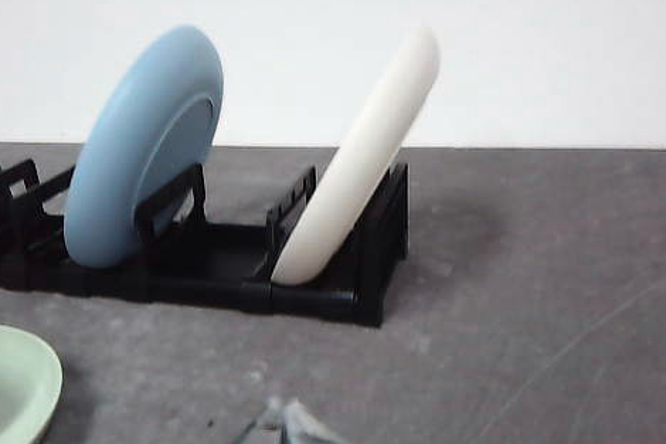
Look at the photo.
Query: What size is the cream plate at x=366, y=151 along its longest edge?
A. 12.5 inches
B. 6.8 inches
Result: B
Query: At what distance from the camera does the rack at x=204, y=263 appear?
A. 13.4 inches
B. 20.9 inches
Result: B
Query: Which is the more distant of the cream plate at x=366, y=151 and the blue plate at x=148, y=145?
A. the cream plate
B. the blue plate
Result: B
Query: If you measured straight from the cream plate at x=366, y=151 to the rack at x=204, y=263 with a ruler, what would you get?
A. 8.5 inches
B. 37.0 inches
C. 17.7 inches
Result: A
